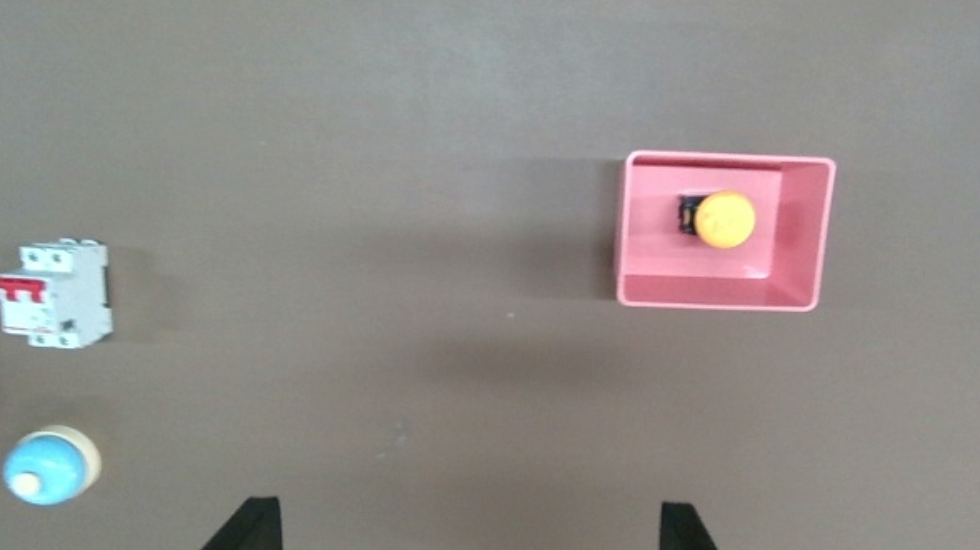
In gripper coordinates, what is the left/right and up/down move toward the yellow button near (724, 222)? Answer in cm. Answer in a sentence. To line the gripper up with the yellow button near (724, 222) in its own frame, it should move 15.0 centimetres to the right and 7.0 centimetres up.
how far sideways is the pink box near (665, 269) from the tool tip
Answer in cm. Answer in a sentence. In the left-right direction, the pink box near (665, 269) is displaced from the claw by 13.3 centimetres to the right.
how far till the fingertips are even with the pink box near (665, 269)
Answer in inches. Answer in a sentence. The forward distance from the fingertips along the gripper's pointing direction to the pink box near (665, 269) is 14.4 inches.
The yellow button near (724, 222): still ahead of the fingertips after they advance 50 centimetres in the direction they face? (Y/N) N
